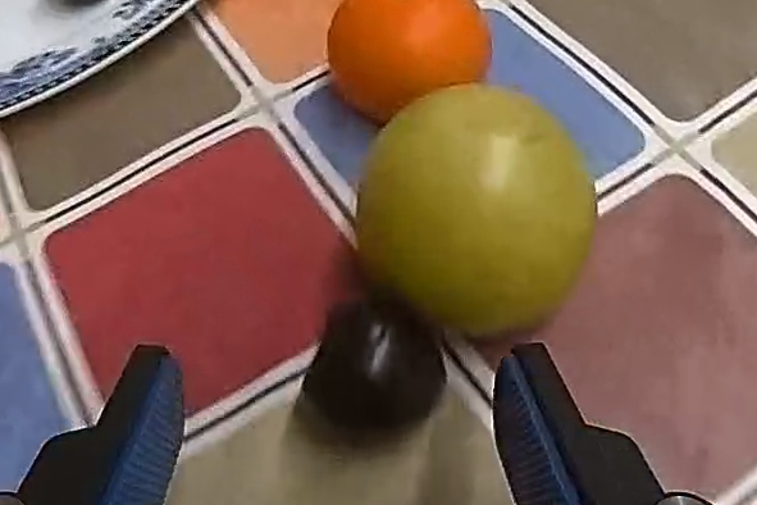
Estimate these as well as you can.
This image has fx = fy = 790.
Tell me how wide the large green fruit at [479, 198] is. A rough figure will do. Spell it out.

Two inches

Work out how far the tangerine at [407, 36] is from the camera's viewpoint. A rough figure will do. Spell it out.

Seven inches

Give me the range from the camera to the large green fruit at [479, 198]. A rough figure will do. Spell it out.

Five inches

